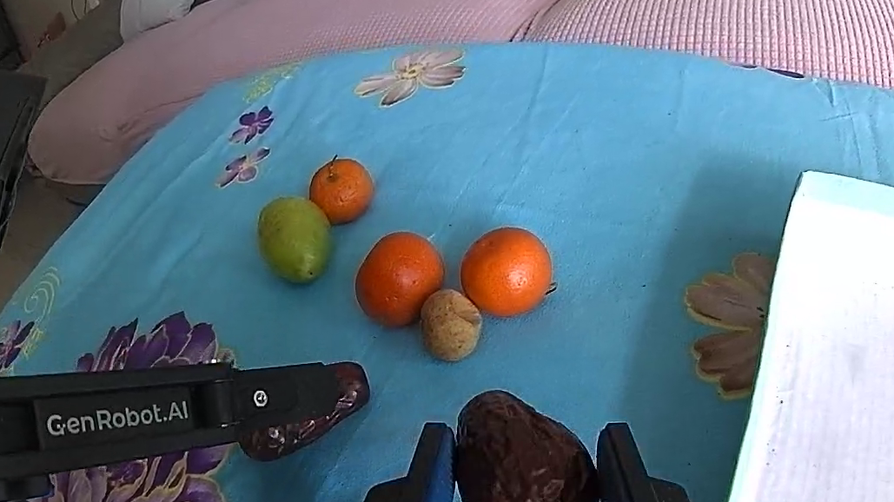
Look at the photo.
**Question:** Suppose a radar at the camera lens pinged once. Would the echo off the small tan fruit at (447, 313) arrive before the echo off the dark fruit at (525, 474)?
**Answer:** no

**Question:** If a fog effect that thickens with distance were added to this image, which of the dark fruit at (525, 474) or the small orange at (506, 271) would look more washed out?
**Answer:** the small orange

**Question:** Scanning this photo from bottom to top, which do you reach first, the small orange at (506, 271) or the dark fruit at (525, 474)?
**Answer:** the dark fruit

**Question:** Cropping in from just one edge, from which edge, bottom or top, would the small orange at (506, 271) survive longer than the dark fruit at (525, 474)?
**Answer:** bottom

